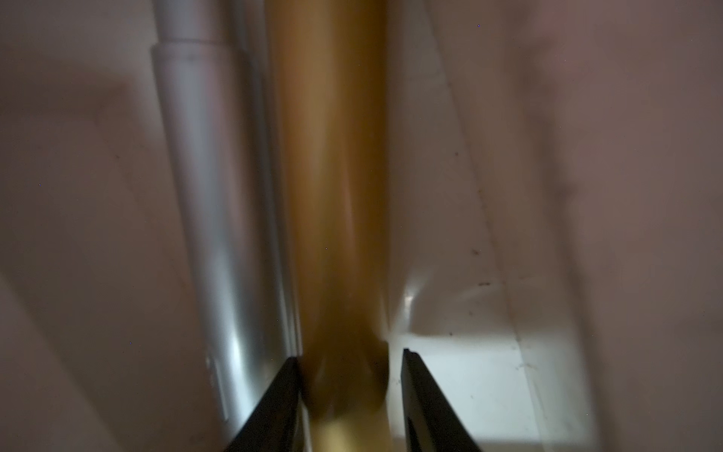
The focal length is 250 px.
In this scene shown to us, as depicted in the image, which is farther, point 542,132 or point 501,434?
point 501,434

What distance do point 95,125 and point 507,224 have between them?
197 mm

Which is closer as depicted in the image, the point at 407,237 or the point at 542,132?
the point at 542,132

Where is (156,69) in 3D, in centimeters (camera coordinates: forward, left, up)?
(7.9, 6.1, 4.6)

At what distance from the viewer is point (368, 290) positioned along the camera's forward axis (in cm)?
8.0

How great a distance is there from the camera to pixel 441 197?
0.09m

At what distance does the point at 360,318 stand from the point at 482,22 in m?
0.09

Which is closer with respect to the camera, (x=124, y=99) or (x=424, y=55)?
(x=424, y=55)

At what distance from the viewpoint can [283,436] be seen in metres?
0.07

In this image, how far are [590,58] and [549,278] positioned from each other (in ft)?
0.21

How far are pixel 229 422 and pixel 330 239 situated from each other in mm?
84

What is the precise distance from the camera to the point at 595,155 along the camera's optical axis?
0.08 metres

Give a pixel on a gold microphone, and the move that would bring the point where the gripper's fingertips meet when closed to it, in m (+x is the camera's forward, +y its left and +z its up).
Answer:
[332, 196], offset (-0.023, 0.006, 0.058)

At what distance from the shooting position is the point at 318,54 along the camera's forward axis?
0.07 metres

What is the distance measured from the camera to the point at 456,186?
0.09 meters

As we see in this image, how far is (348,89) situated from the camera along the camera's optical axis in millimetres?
68

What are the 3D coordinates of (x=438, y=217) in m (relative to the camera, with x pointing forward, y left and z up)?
(0.096, -0.033, 0.003)

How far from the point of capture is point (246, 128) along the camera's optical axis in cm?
8.6
